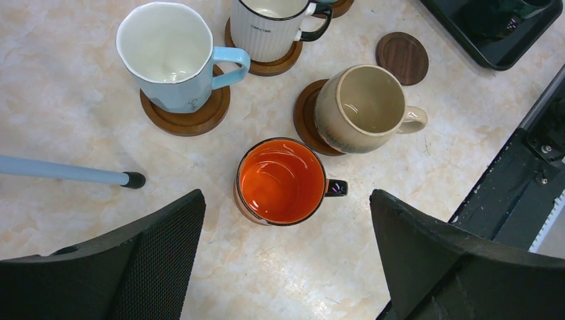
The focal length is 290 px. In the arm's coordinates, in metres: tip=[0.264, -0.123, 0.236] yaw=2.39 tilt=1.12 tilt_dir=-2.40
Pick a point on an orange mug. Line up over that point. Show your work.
Orange mug: at (283, 187)
Spot straight below the gripper: (258, 217)
Error right in the image ≈ 0.029 m
Error up in the image ≈ 0.038 m
Image right, in the arm's axes = (cos(yaw), sin(yaw)) = (cos(2.39), sin(2.39)) = (-0.731, 0.683)
Image up, in the arm's axes = (-sin(yaw), cos(yaw)) = (-0.683, -0.731)
Move = error right · image right + error up · image up = 0.029 · (-0.731, 0.683) + 0.038 · (-0.683, -0.731) = (-0.047, -0.008) m
Goal = tip + move = (0.264, -0.123) + (-0.047, -0.008) = (0.217, -0.131) m
Length of the move = √((-0.047)² + (-0.008)²) = 0.048 m
Lined up already (within 0.02 m)? 0.048 ≥ 0.02, so no
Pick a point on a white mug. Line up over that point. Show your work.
White mug: at (265, 20)
Spot straight below the gripper: (258, 217)
Error right in the image ≈ -0.006 m, after correcting for the viewing angle (in raw pixels, the point is right of the landing spot)
Error up in the image ≈ 0.198 m
Image right, in the arm's axes = (cos(yaw), sin(yaw)) = (cos(2.39), sin(2.39)) = (-0.731, 0.683)
Image up, in the arm's axes = (-sin(yaw), cos(yaw)) = (-0.683, -0.731)
Move = error right · image right + error up · image up = -0.006 · (-0.731, 0.683) + 0.198 · (-0.683, -0.731) = (-0.131, -0.149) m
Goal = tip + move = (0.264, -0.123) + (-0.131, -0.149) = (0.133, -0.272) m
Length of the move = √((-0.131)² + (-0.149)²) = 0.198 m
Lined up already (within 0.02 m)? 0.198 ≥ 0.02, so no
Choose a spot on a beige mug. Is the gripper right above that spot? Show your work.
Beige mug: at (364, 113)
Spot straight below the gripper: (258, 217)
Error right in the image ≈ 0.130 m
Error up in the image ≈ 0.132 m
Image right, in the arm's axes = (cos(yaw), sin(yaw)) = (cos(2.39), sin(2.39)) = (-0.731, 0.683)
Image up, in the arm's axes = (-sin(yaw), cos(yaw)) = (-0.683, -0.731)
Move = error right · image right + error up · image up = 0.130 · (-0.731, 0.683) + 0.132 · (-0.683, -0.731) = (-0.185, -0.008) m
Goal = tip + move = (0.264, -0.123) + (-0.185, -0.008) = (0.079, -0.131) m
Length of the move = √((-0.185)² + (-0.008)²) = 0.185 m
Lined up (within 0.02 m)? 0.185 ≥ 0.02, so no
